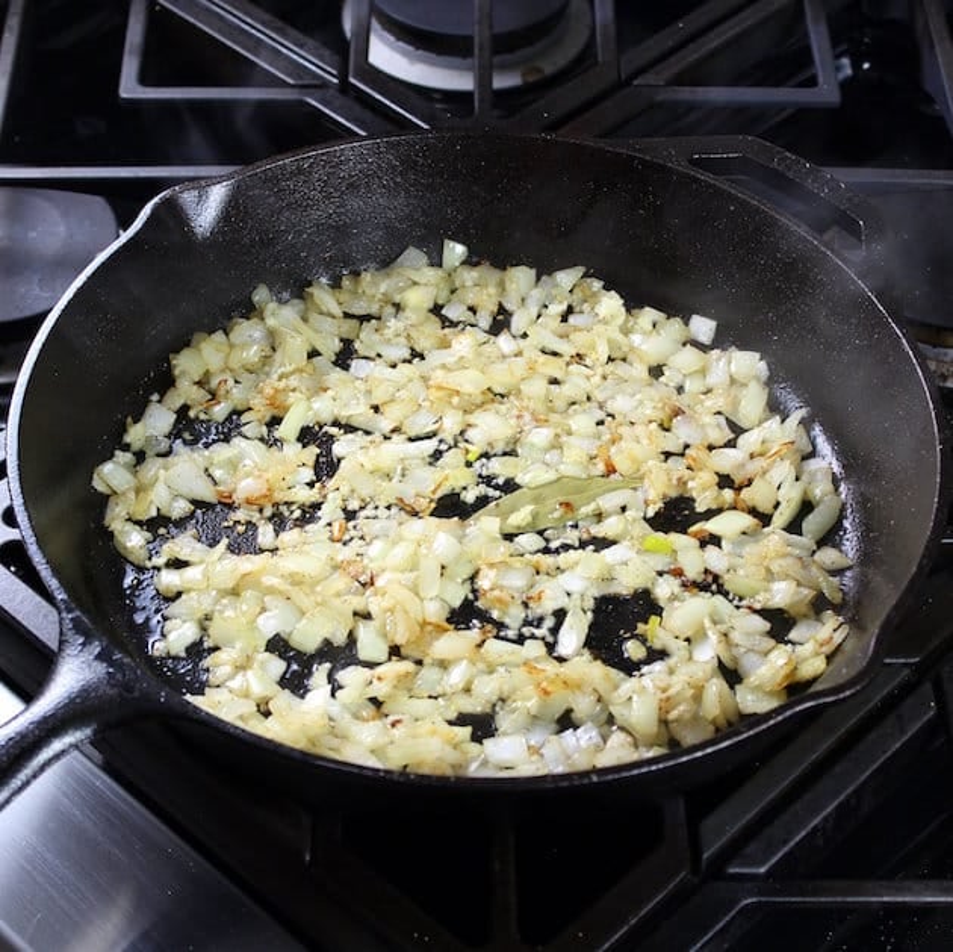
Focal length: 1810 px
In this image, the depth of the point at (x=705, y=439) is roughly 0.631 m.
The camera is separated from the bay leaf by 0.607 m.
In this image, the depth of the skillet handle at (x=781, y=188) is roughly 0.672 m.
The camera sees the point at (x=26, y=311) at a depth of 0.621 m.
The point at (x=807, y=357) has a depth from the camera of 0.644 m.
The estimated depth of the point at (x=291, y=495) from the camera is 0.608 m.
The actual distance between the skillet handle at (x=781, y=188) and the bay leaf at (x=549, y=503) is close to 0.160 m.
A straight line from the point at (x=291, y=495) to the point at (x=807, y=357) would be 0.189 m long.
